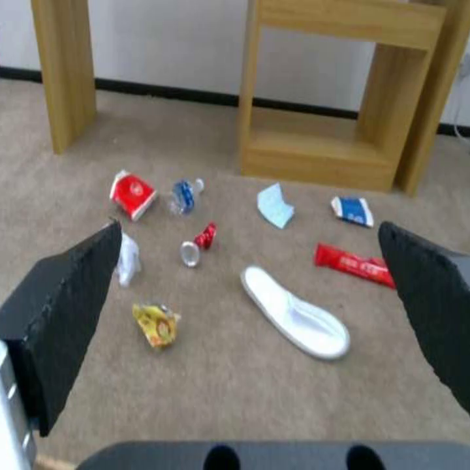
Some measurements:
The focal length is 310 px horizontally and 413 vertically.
> Out of the yellow wrapper and the small bottle, which one is the farther away?
the small bottle
> Distance, the yellow wrapper at (x=158, y=322) to the small bottle at (x=183, y=198)?
14.7 inches
> Quick check: width of the small bottle?
3.4 inches
